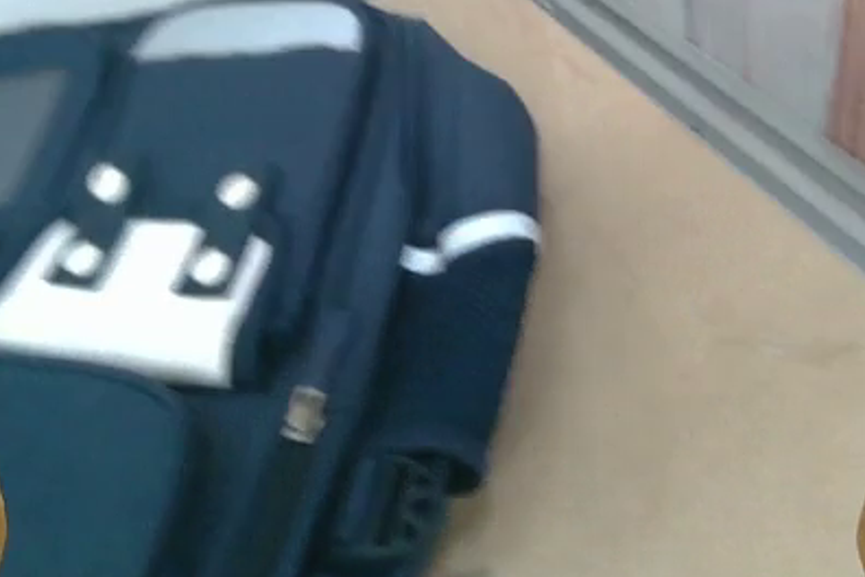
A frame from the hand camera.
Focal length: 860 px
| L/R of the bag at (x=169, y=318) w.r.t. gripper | left |
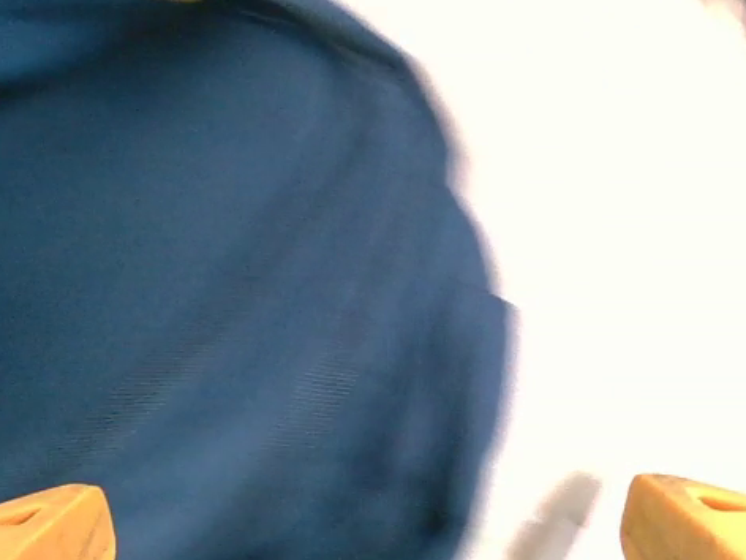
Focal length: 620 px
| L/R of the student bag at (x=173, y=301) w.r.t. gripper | left |
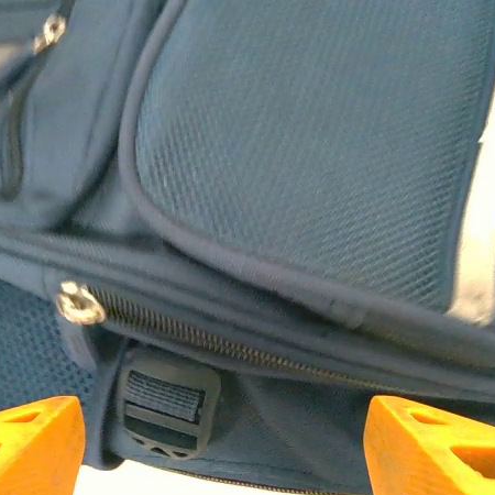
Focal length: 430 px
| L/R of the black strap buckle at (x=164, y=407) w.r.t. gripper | left |
